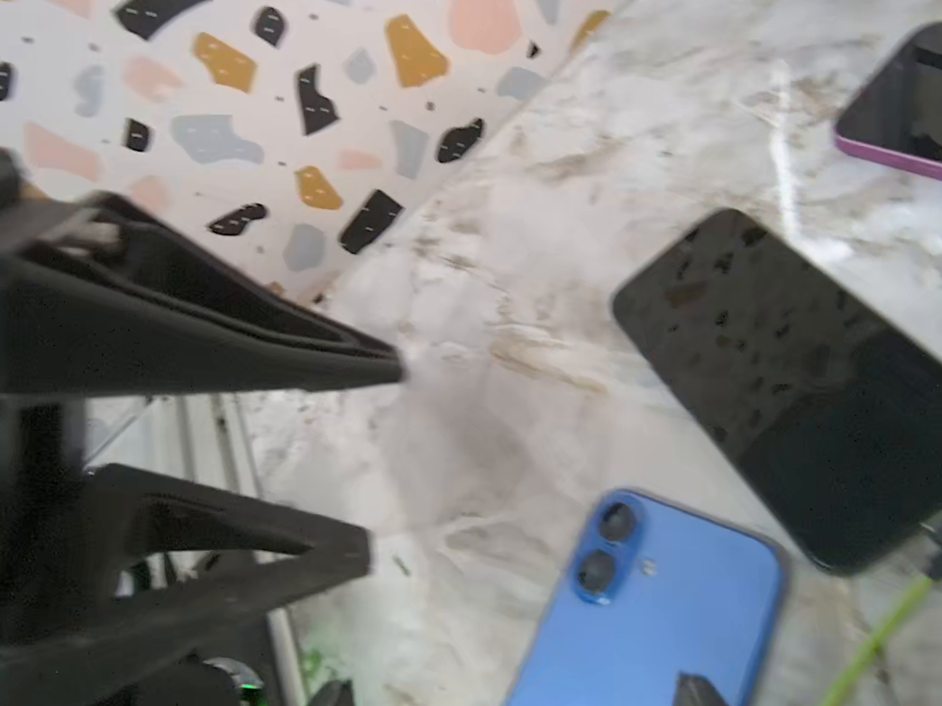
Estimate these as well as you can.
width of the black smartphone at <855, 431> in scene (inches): 3
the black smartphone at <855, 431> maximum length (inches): 6
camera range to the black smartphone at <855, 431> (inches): 8
